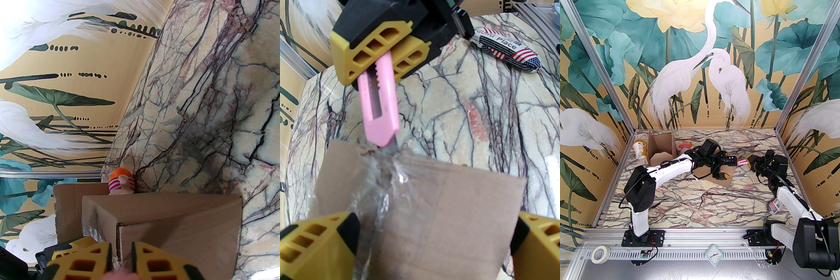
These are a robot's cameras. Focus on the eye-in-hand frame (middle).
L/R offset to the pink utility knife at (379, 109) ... 0.027 m left.
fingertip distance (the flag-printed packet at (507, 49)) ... 0.305 m.
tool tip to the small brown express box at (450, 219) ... 0.019 m.
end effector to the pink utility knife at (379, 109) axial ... 0.046 m.
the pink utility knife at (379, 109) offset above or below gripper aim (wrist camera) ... 0.046 m up.
